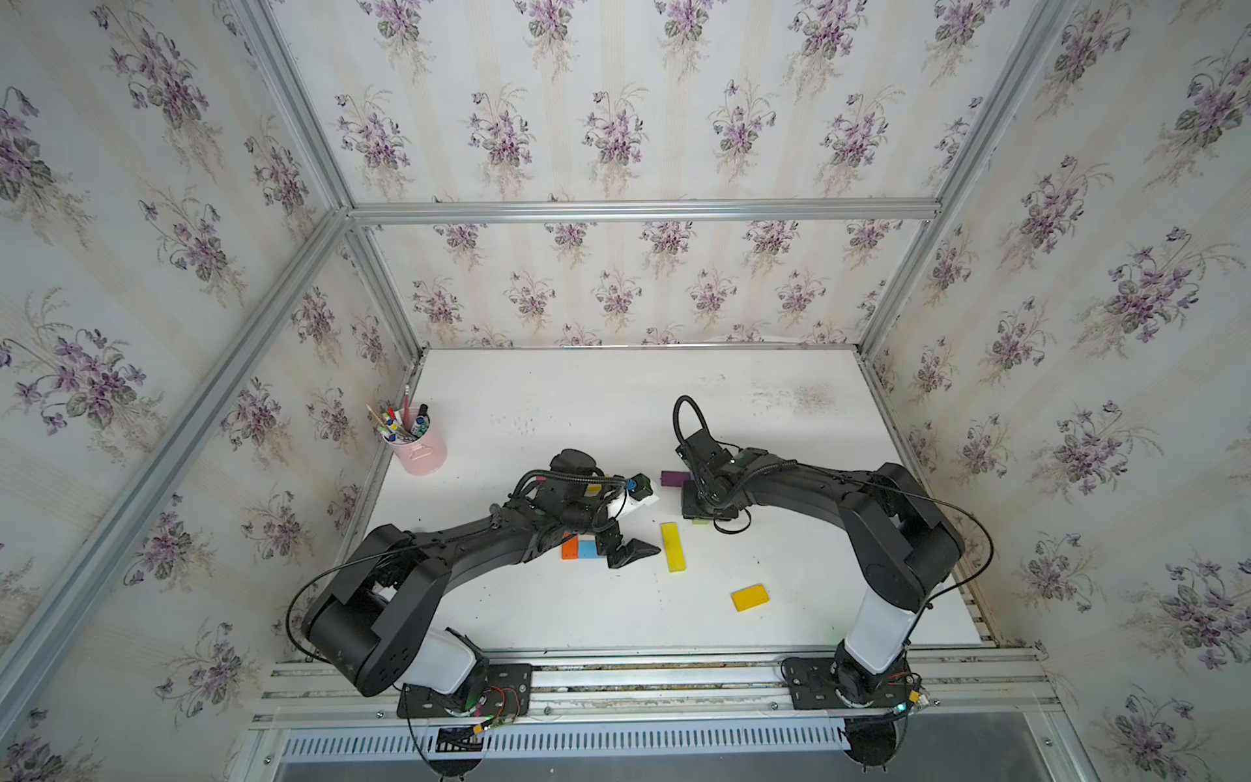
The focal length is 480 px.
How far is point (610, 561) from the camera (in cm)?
76.9
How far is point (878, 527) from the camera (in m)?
0.486
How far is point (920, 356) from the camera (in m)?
1.077
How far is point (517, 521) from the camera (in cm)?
62.3
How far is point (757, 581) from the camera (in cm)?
87.4
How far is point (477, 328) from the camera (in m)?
1.229
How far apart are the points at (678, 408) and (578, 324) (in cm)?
52.1
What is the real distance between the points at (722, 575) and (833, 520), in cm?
37.6
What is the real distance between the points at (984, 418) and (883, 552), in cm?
60.7
